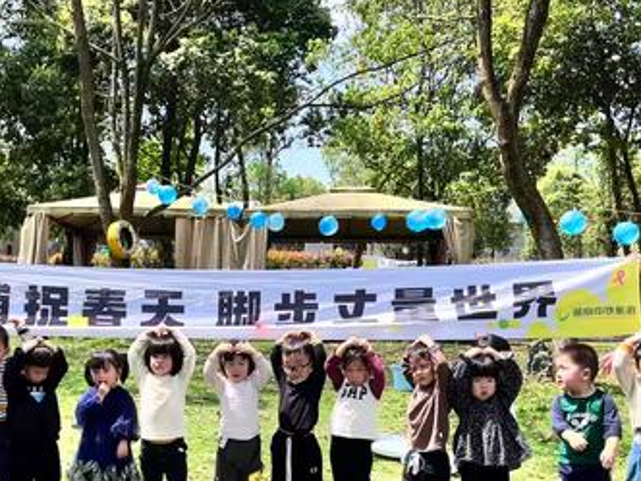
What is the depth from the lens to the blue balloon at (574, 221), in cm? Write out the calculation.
Edge pixels: (558, 223), (588, 223)
Physical size across the line of sight ≈ 27.1 cm
Size in the image = 588 - 558 = 30 px
Focal length ≈ 900 px
Distance = focal length · physical size / size in the image = 900 · 27.1 / 30 = 813.0 cm
